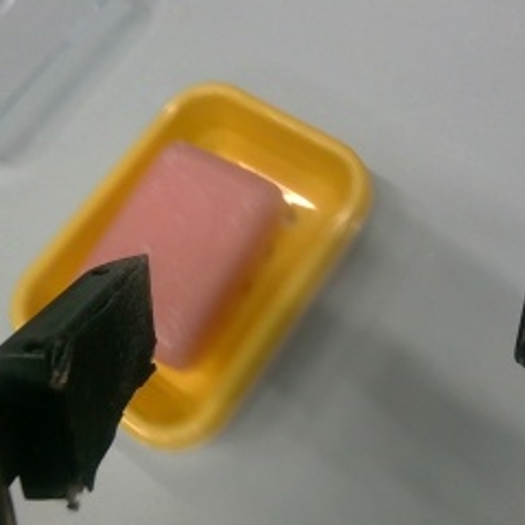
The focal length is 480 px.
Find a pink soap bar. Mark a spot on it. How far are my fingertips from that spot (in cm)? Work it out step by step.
Where the fingertips would meet: pixel (325, 289), depth ≈ 11.2 cm
Pink soap bar: pixel (197, 217), depth ≈ 17.3 cm
Ahead = object depth - fingertip depth = 17.3 - 11.2 = 6.1 cm
Right of the fingertips ≈ -4.2 cm
Down from the fingertips ≈ -2.3 cm
Distance = √(ahead² + right² + down²) = √(6.1² + (-4.2)² + (-2.3)²) = 7.8 cm
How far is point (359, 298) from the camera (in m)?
0.20
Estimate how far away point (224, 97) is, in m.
0.20
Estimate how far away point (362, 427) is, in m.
0.19
